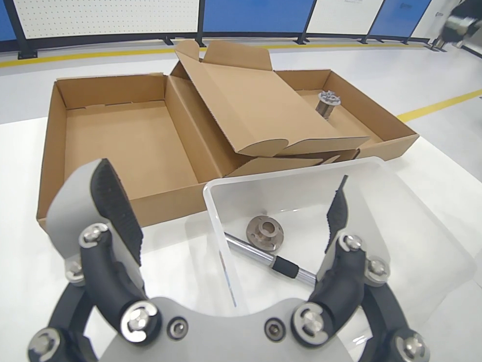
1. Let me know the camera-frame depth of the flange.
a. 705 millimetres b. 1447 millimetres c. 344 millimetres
c
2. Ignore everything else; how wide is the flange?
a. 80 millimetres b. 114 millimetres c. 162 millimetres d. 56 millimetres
d
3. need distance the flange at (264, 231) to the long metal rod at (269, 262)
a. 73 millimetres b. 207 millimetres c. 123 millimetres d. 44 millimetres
d
